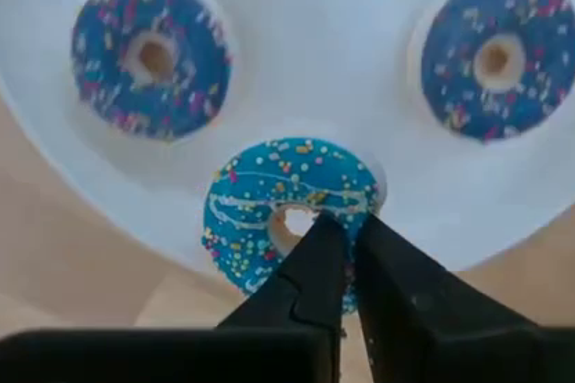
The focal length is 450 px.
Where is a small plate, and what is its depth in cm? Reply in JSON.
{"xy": [319, 55], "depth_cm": 12.9}
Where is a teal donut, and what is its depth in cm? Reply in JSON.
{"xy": [277, 187], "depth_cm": 10.4}
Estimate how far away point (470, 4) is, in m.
0.118
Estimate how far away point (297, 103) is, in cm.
13.4
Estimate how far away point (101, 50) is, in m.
0.128
